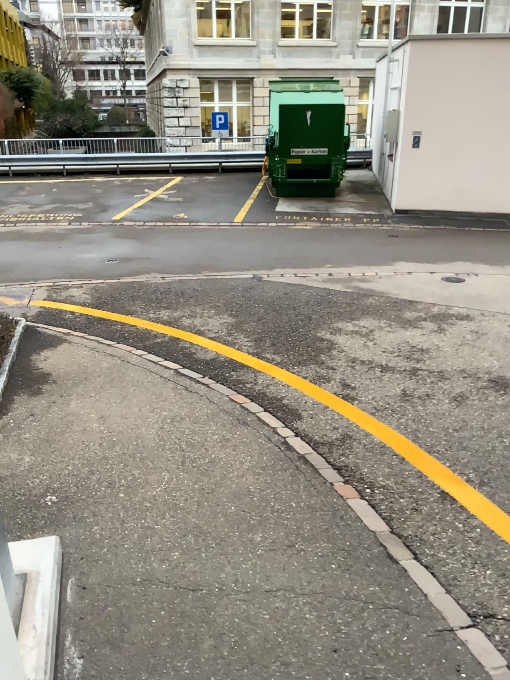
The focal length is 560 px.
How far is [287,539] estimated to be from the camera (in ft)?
8.95

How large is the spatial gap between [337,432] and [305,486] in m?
0.67

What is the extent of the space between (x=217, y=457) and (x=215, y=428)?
354mm

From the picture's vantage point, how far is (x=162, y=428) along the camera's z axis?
3.73m

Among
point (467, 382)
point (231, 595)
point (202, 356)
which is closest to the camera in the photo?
point (231, 595)

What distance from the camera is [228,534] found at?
276 centimetres

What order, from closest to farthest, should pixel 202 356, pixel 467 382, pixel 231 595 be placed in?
pixel 231 595, pixel 467 382, pixel 202 356

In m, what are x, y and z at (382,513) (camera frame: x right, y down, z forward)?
(0.67, 0.94, 2.92)

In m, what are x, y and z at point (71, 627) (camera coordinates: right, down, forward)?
(-0.73, 1.18, 2.25)

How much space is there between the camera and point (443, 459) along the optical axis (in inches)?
134

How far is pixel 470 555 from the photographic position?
265 centimetres

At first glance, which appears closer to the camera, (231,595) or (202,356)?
(231,595)

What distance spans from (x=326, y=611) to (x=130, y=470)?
4.67ft

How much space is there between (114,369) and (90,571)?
2.26 metres

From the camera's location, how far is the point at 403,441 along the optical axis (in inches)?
139

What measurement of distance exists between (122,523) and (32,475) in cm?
72

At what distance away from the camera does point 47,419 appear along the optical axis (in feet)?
12.5

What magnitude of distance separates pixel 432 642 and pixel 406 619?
0.44 feet

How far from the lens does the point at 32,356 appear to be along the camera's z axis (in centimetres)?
483

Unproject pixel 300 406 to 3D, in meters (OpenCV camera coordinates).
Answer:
(0.33, 0.53, 4.06)

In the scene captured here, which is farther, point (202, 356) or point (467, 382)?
point (202, 356)

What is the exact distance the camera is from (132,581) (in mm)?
2469
